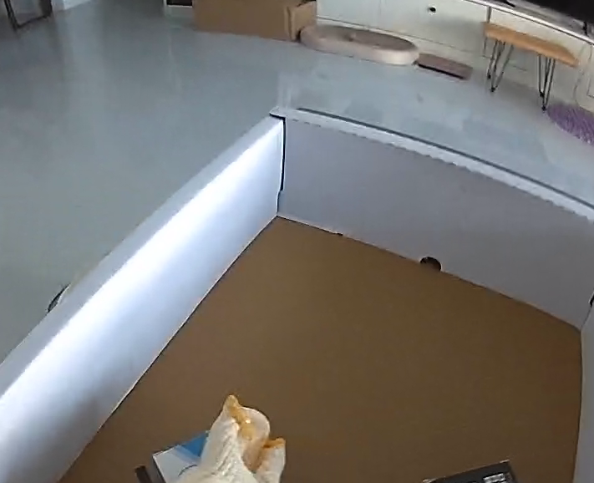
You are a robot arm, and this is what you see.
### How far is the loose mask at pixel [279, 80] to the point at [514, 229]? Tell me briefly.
I don't see a loose mask.

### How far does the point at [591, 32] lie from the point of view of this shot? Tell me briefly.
About 2.53 m.

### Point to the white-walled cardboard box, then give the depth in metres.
[99, 307], 0.30 m

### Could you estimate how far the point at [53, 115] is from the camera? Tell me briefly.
Its depth is about 2.07 m.

